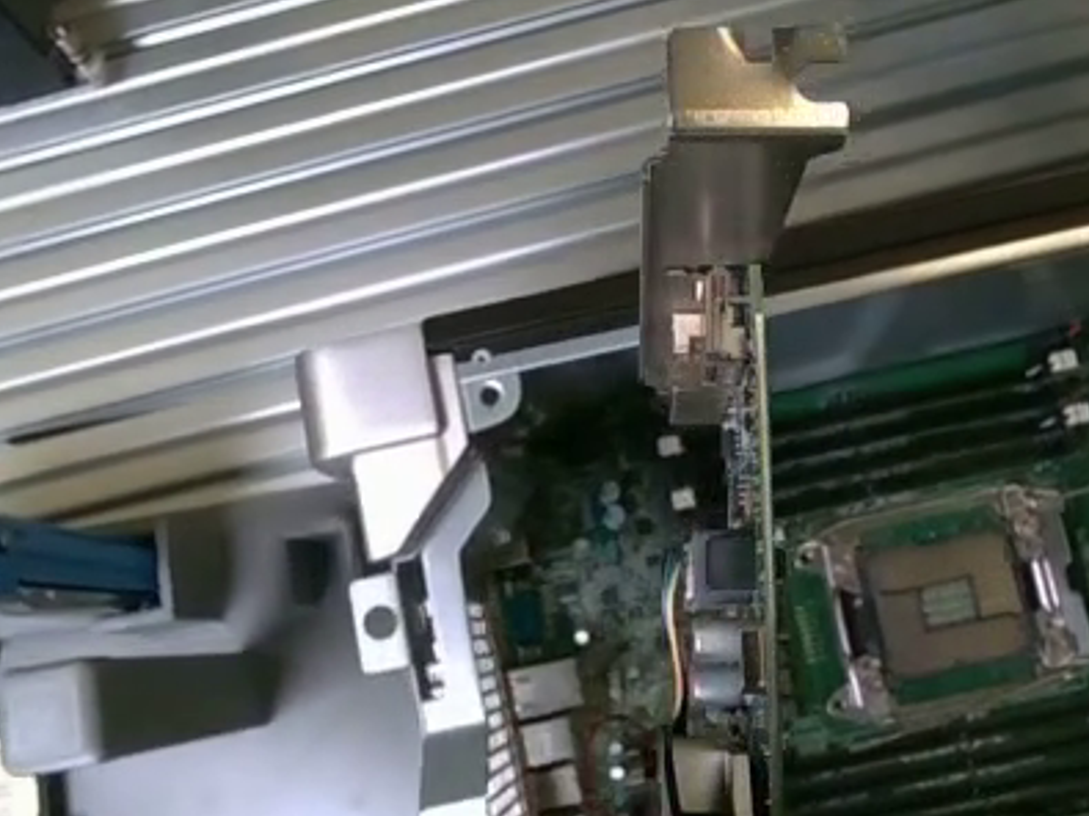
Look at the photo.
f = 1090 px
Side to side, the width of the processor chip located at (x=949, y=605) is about 0.054 m.
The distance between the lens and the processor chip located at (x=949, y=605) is 0.400 m.
